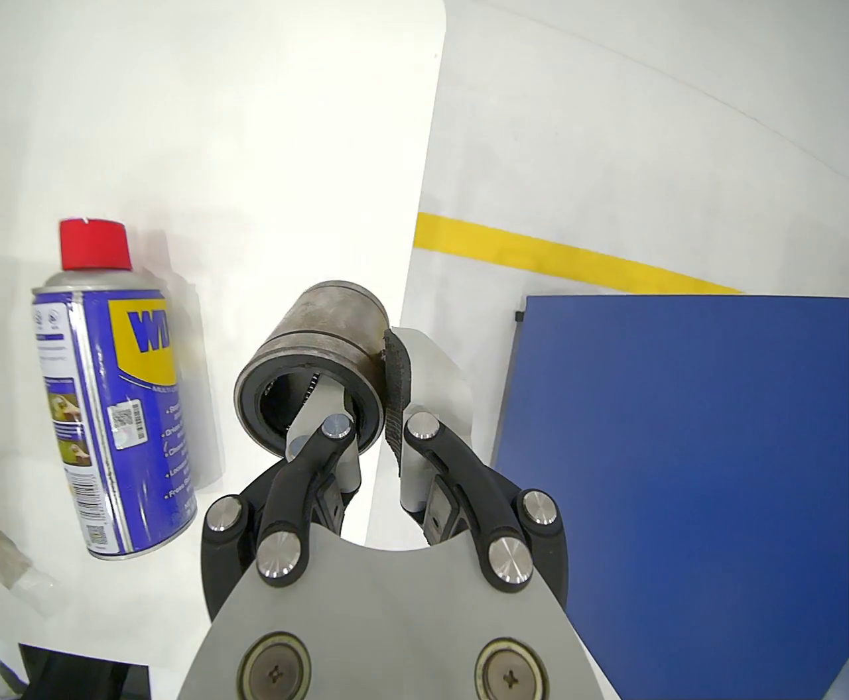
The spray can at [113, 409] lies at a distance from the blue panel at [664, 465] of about 0.642m.
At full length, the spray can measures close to 0.186m.
